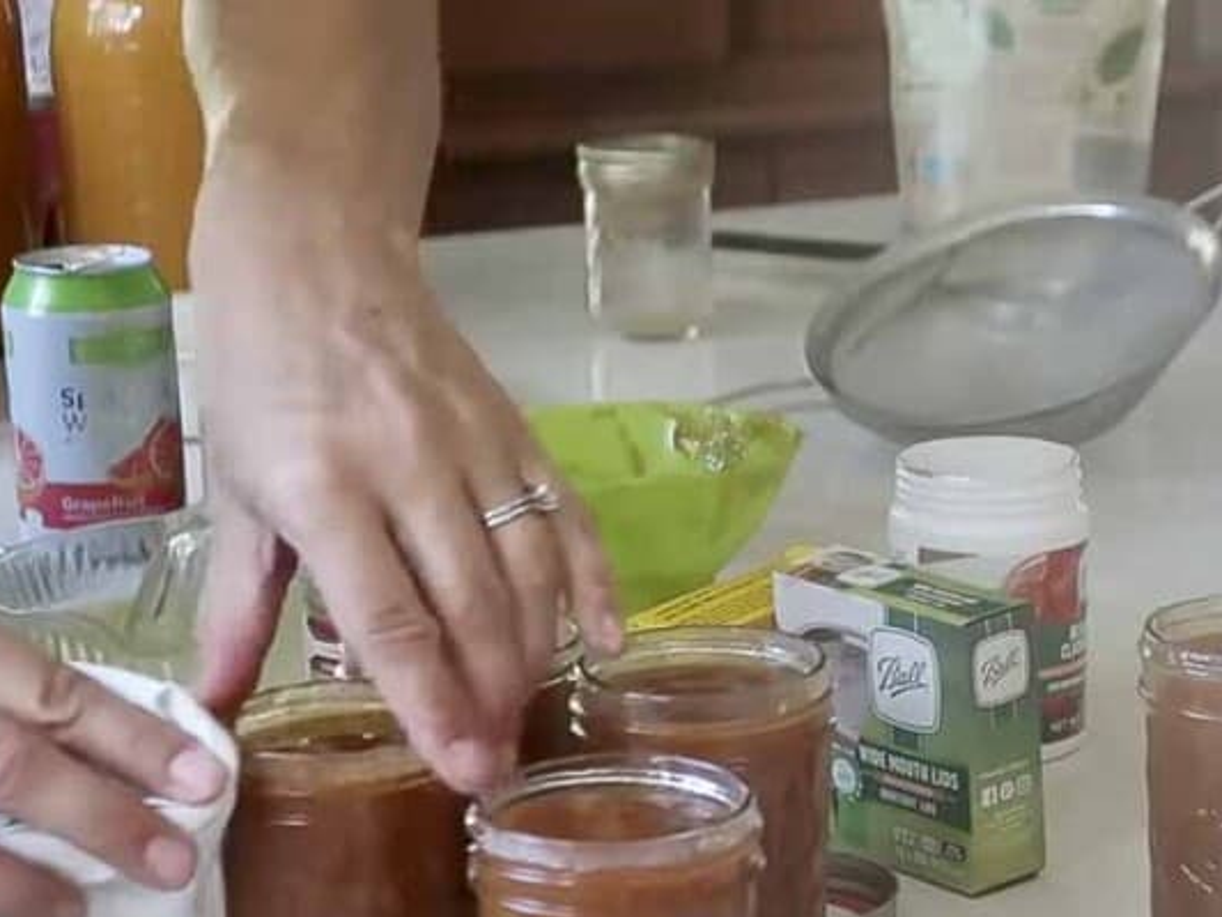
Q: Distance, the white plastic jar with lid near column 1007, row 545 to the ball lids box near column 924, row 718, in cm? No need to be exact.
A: About 13 centimetres.
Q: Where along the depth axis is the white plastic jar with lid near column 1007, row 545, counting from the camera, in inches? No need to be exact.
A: I'd say 63 inches.
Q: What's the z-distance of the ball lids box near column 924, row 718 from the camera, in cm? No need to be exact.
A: Its depth is about 148 centimetres.
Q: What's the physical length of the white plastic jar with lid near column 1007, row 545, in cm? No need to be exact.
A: Roughly 12 centimetres at its longest.
